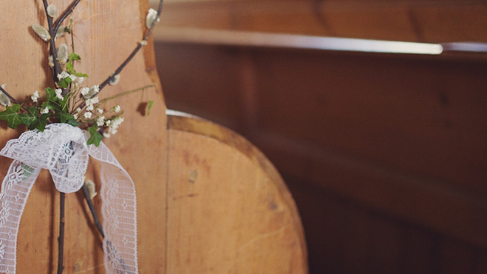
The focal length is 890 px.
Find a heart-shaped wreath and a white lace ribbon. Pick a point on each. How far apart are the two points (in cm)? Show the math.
Heart-shaped wreath: at (50, 129), depth ≈ 108.8 cm
White lace ribbon: at (66, 179), depth ≈ 108.2 cm
Offset across the image ≈ 6.3 cm
Depth offset = 108.8 - 108.2 = 0.6 cm
Total distance = √(offset across the image² + depth offset²) = √(6.3² + 0.6²) = 6.3 cm
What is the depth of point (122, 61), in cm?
116.9
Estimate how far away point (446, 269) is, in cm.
158.9
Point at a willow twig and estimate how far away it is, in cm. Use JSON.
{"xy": [103, 235], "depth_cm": 116.4}
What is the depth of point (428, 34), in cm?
166.5
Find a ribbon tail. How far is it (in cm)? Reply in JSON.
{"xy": [117, 221], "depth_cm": 116.1}
